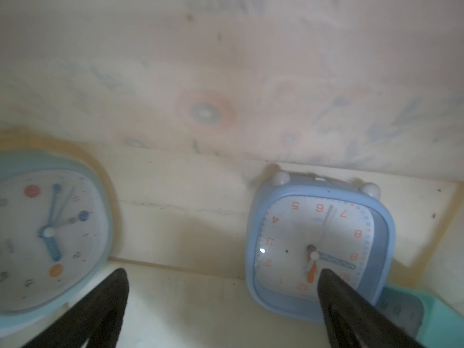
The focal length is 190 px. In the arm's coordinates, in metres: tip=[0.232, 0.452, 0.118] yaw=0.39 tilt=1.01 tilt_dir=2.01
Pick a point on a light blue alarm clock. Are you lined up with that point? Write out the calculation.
Light blue alarm clock: pixel (30, 218)
Spot straight below the gripper: (231, 289)
Error right in the image: about -0.131 m
Error up in the image: about 0.033 m
Image right, in the arm's axes = (cos(yaw), sin(yaw)) = (cos(0.39), sin(0.39)) = (0.925, 0.380)
Image up, in the arm's axes = (-sin(yaw), cos(yaw)) = (-0.380, 0.925)
Move = error right * image right + error up * image up = -0.131 * (0.925, 0.380) + 0.033 * (-0.380, 0.925) = (-0.134, -0.019) m
Target = tip + move = (0.232, 0.452) + (-0.134, -0.019) = (0.098, 0.433) m
Length of the move = sqrt((-0.134)^2 + (-0.019)^2) = 0.135 m
Lined up (within 0.02 m)? 0.135 >= 0.02, so no
